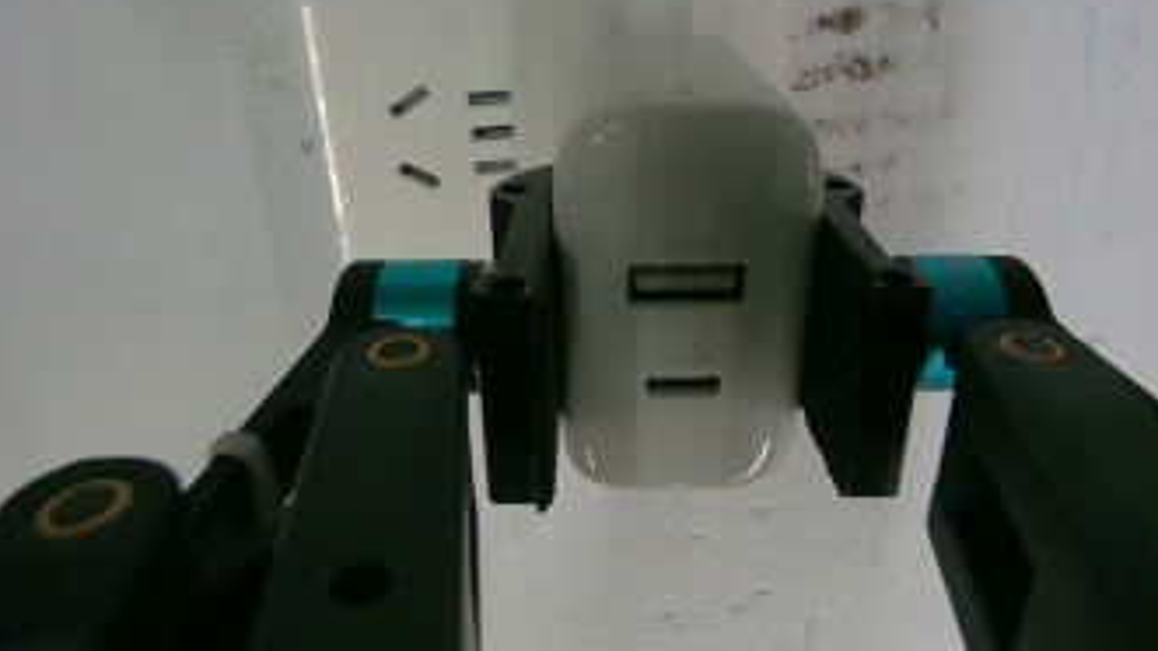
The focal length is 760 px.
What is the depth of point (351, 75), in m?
0.135
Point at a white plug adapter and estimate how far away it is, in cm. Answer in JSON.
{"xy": [690, 176], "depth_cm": 8.9}
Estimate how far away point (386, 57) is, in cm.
13.5
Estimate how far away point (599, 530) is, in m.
0.205
